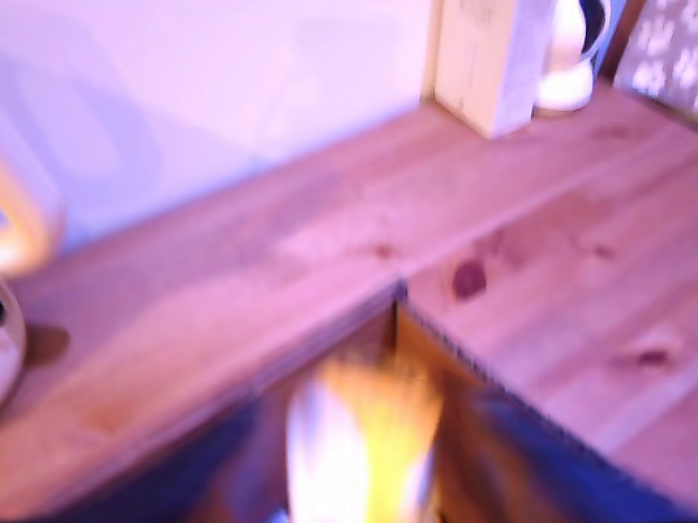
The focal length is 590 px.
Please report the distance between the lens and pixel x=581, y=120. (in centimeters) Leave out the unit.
59.0
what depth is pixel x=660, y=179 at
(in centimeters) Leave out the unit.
52.8
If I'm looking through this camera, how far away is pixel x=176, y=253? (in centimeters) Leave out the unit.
48.6
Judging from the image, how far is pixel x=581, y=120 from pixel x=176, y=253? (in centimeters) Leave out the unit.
40.8
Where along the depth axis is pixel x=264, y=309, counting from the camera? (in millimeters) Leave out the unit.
443
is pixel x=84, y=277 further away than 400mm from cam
Yes.
